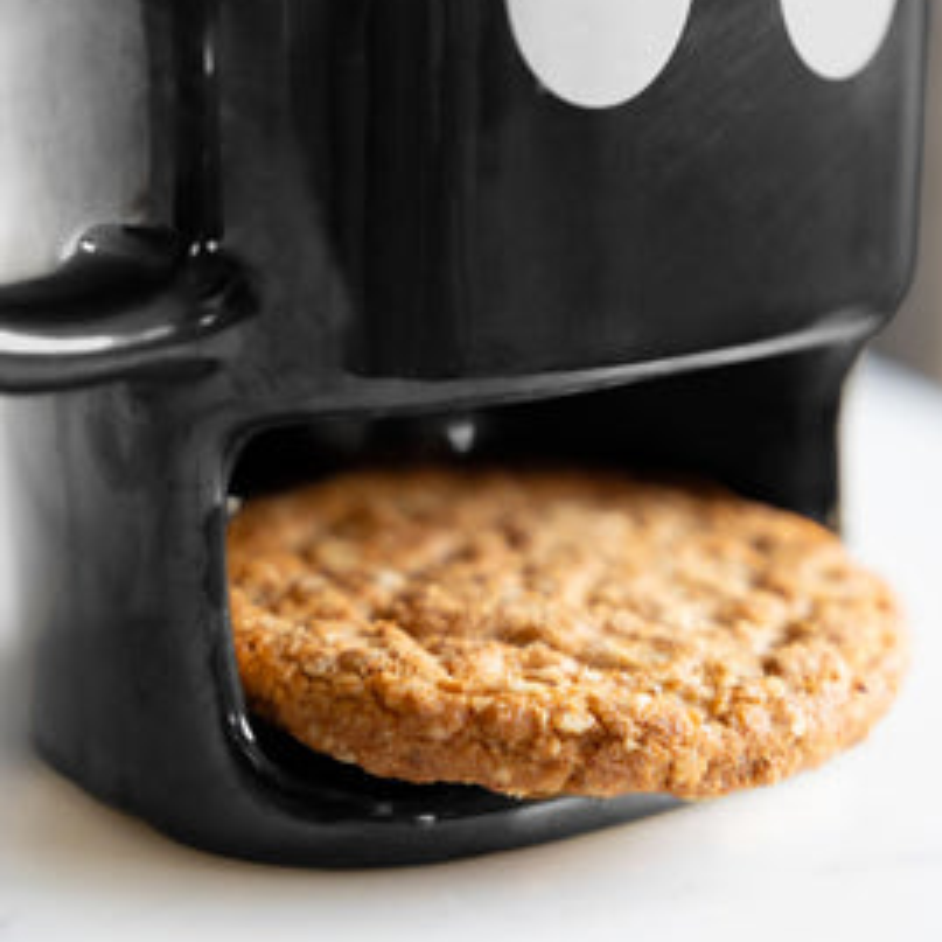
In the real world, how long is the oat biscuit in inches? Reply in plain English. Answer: It comes to about 2.6 in.
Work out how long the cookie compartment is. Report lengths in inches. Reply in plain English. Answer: It's about 3.1 in long.
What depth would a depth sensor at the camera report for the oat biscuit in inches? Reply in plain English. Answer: 13.4 in from the camera.
